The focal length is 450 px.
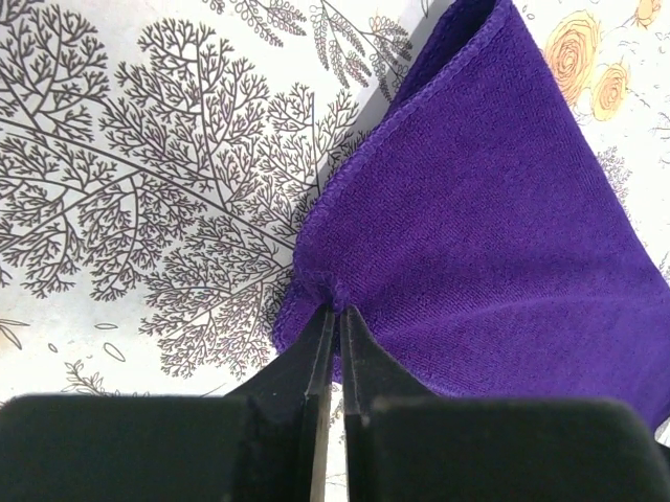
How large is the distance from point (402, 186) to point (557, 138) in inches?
3.38

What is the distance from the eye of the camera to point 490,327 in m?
0.23

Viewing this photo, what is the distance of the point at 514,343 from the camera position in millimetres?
255

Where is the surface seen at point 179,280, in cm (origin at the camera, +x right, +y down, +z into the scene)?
(-4.7, 0.9, 13.8)

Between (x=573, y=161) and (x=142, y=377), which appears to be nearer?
(x=142, y=377)

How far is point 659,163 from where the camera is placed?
270 millimetres

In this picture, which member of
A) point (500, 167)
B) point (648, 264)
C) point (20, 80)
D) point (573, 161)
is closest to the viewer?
point (20, 80)

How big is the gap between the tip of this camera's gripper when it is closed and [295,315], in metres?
0.02

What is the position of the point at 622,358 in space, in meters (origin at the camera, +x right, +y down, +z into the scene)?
(0.232, 0.087, 0.355)

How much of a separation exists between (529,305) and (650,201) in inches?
4.79

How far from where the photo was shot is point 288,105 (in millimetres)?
134

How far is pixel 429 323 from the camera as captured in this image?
20.0cm

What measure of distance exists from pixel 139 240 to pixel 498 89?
0.450ft

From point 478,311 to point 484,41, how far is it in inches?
4.77

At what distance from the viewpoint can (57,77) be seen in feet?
0.34

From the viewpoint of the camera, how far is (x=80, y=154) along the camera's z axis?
0.11 metres

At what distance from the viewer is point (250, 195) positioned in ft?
0.46

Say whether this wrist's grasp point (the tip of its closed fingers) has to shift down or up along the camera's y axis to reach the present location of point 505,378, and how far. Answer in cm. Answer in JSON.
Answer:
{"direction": "down", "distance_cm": 5.4}

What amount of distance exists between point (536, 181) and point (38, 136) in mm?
191

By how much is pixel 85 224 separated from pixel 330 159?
74mm

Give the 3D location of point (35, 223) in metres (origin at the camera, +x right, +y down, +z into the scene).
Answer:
(-0.074, -0.007, 0.112)

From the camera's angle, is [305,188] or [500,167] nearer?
[305,188]

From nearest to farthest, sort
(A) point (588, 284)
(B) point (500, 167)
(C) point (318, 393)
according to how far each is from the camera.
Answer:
1. (C) point (318, 393)
2. (B) point (500, 167)
3. (A) point (588, 284)

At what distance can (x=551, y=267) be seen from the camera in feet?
0.80

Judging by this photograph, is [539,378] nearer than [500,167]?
No

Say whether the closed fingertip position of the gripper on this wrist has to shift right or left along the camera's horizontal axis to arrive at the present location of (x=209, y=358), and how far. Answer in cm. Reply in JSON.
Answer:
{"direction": "left", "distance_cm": 4.4}

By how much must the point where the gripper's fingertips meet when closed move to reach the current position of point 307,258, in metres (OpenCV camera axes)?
(-0.010, -0.018, 0.007)
